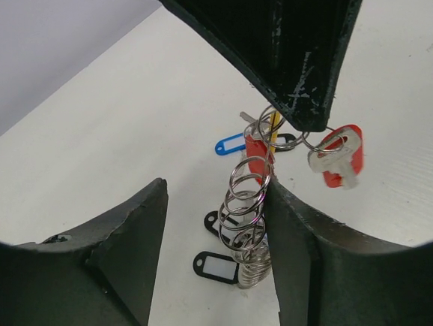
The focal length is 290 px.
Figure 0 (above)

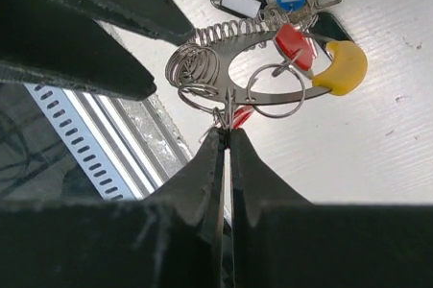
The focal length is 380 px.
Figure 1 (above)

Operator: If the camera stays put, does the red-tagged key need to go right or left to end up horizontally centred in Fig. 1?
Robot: left
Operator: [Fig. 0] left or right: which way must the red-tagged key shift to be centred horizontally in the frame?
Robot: left
